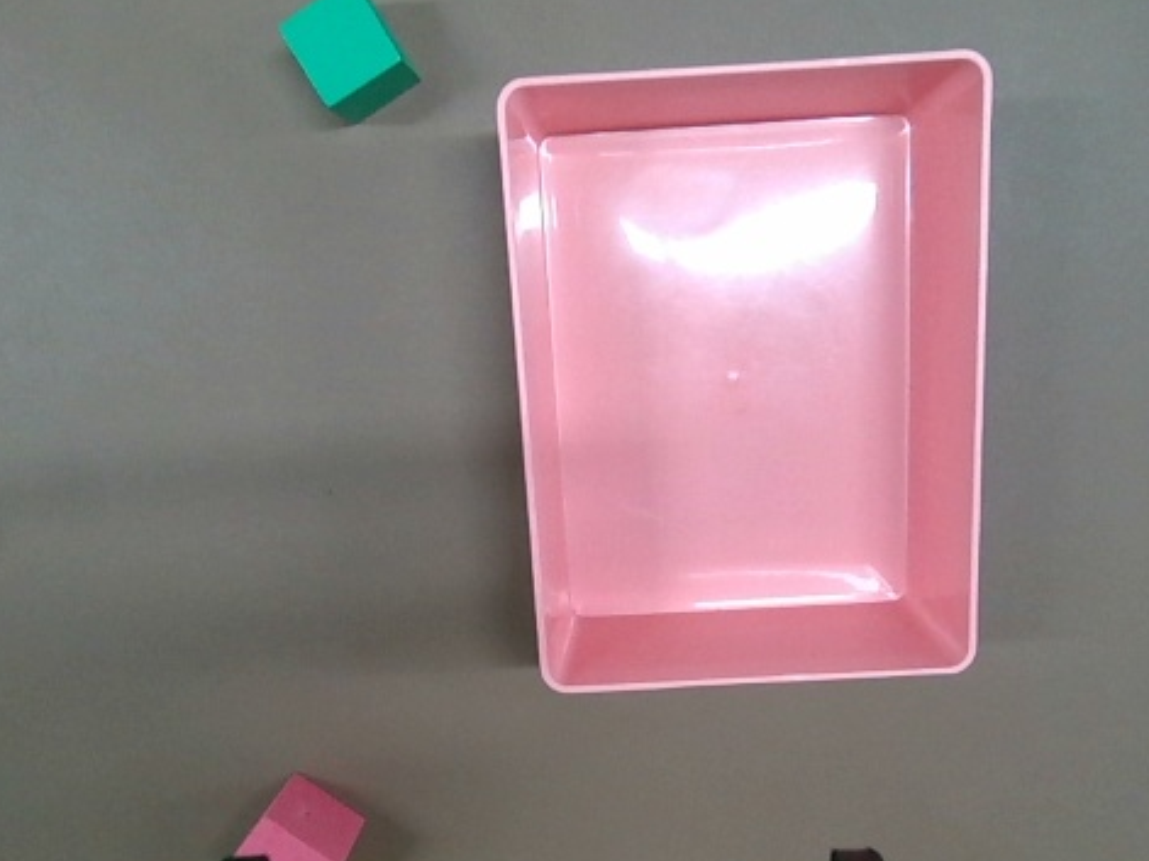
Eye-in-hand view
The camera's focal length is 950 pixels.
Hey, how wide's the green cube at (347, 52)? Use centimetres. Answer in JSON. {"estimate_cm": 5.0}
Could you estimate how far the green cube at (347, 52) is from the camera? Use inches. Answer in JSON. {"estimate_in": 19.7}
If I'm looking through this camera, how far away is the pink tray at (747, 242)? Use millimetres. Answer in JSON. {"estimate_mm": 564}
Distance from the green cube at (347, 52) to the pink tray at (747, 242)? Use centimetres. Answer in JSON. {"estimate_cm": 24.5}
